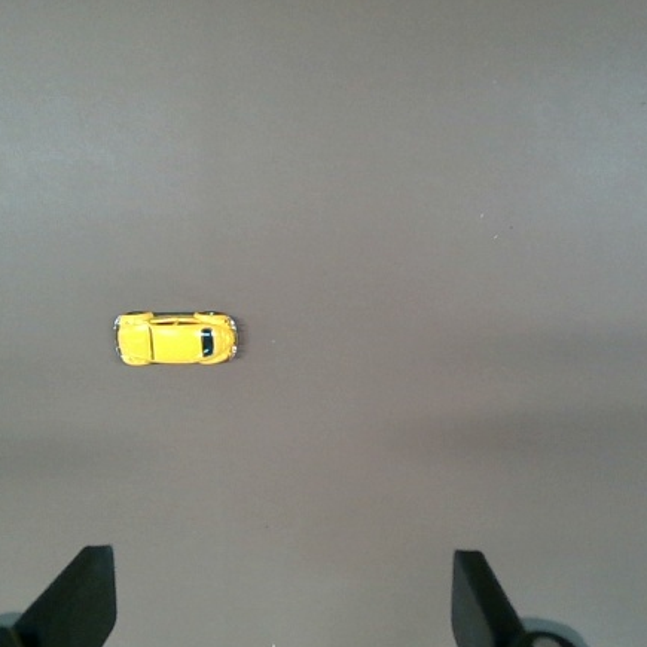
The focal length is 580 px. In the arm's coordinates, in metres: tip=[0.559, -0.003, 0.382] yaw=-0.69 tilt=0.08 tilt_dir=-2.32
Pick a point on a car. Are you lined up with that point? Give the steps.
Car: at (171, 336)
Spot straight below the gripper: (312, 337)
Offset right in the picture ≈ -0.122 m
Offset up in the picture ≈ 0.008 m
Picture right, in the arm's axes = (cos(yaw), sin(yaw)) = (cos(-0.69), sin(-0.69)) = (0.771, -0.637)
Picture up, in the arm's axes = (-sin(yaw), cos(yaw)) = (0.637, 0.771)
Move = offset right · picture right + offset up · picture up = -0.122 · (0.771, -0.637) + 0.008 · (0.637, 0.771) = (-0.089, 0.084) m
New position = tip + move = (0.559, -0.003) + (-0.089, 0.084) = (0.470, 0.081) m
Length of the move = √((-0.089)² + 0.084²) = 0.122 m
Lined up (within 0.02 m)? 0.122 ≥ 0.02, so no
